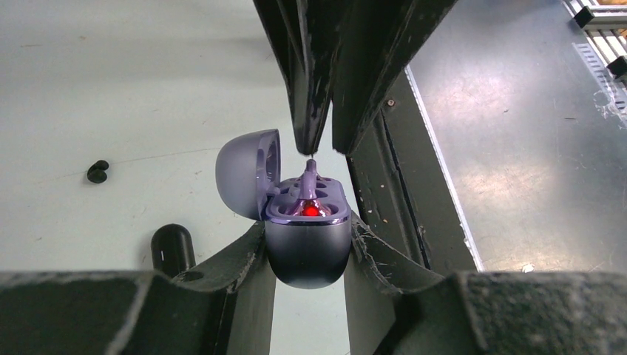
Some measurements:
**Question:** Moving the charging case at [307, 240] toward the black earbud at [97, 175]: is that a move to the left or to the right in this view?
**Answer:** left

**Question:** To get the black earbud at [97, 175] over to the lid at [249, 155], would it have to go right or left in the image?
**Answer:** right

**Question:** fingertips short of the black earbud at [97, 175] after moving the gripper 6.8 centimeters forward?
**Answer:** Yes.

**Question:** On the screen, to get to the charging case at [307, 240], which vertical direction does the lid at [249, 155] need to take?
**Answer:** down

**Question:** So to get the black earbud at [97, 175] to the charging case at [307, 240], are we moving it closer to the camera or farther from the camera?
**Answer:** closer

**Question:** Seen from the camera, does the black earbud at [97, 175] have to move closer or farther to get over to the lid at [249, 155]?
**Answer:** closer

